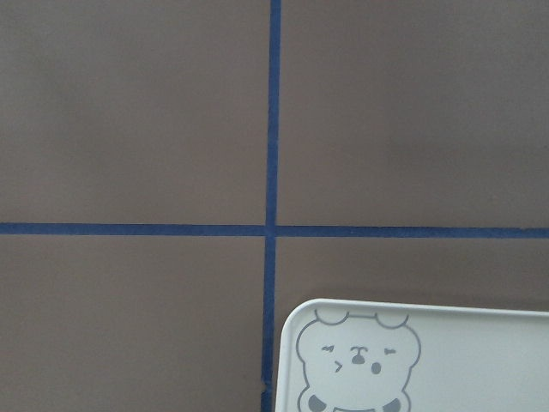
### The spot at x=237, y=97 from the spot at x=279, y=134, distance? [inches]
~2.0 in

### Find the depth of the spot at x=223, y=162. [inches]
~14.2 in

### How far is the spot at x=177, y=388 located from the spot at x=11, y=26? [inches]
~14.0 in

